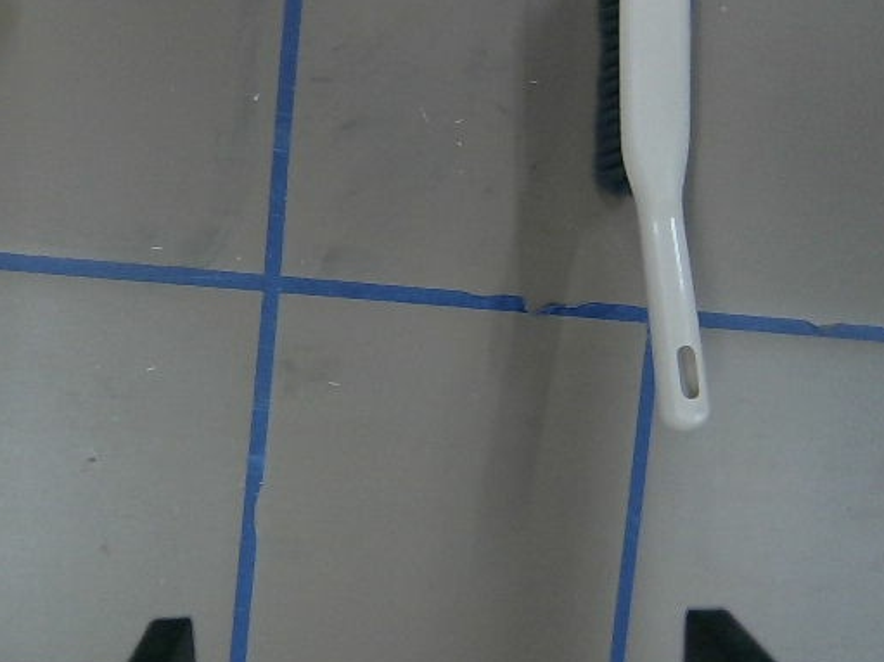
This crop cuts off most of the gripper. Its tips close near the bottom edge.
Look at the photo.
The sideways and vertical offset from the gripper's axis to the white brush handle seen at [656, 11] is 0.14 m to the right and 0.21 m up.
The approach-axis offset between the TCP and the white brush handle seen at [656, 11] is 0.30 m.
